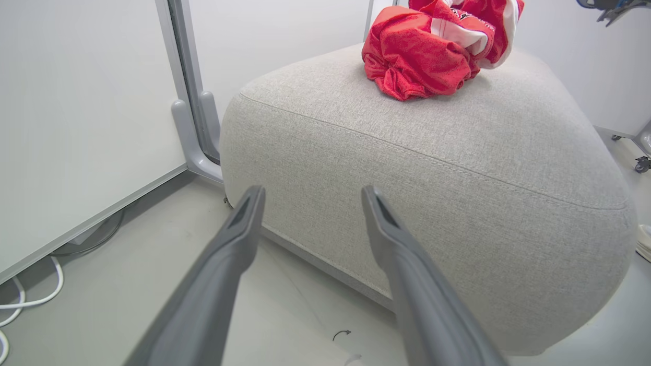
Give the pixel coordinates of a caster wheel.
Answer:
(640, 166)

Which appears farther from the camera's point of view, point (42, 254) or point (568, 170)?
point (42, 254)

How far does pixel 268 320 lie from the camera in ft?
1.478

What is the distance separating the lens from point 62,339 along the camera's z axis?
1.287ft

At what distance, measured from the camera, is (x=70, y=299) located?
0.442 m

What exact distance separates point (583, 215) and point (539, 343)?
0.169 m

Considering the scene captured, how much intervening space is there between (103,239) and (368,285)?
1.885 ft

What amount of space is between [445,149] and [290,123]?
0.193 metres

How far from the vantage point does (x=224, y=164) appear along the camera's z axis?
442 millimetres

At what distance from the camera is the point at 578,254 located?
22.7 centimetres

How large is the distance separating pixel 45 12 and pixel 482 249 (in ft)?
2.139

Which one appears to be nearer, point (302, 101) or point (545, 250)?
point (545, 250)

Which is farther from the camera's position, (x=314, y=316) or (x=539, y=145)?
(x=314, y=316)

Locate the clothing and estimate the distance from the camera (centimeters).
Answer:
(431, 41), 28.0 centimeters

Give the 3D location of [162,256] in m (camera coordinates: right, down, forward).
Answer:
(-0.345, 0.156, 0.531)

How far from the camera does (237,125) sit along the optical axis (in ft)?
1.274

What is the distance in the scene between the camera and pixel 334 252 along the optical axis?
0.387 meters

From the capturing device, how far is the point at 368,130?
0.300 metres

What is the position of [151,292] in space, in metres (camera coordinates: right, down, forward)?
(-0.327, 0.206, 0.470)
